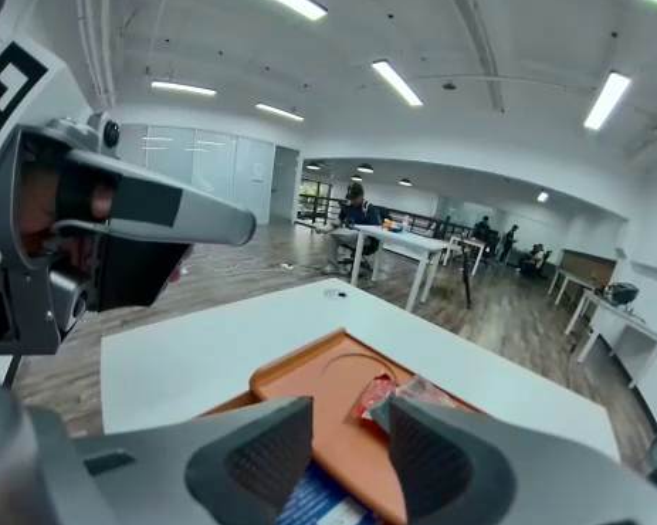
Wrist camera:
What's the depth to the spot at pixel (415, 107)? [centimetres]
Somewhere near 390.1 centimetres.
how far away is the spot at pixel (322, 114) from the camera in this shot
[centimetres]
Its depth is about 550.9 centimetres.
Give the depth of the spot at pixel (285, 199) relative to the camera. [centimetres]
About 640.1 centimetres.
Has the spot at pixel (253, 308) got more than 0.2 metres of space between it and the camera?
Yep
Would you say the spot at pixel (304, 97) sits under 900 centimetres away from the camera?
Yep
